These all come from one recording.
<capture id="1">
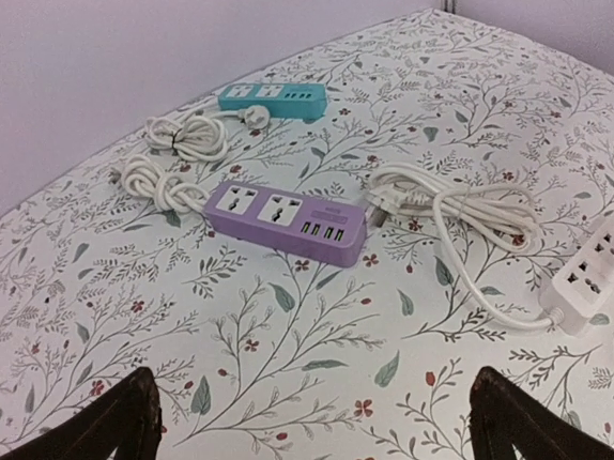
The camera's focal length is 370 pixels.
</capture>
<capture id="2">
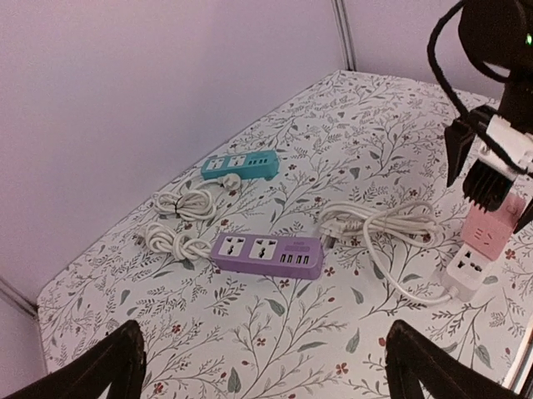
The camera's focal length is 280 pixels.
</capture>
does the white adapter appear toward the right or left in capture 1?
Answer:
Right
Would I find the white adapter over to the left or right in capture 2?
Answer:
Right
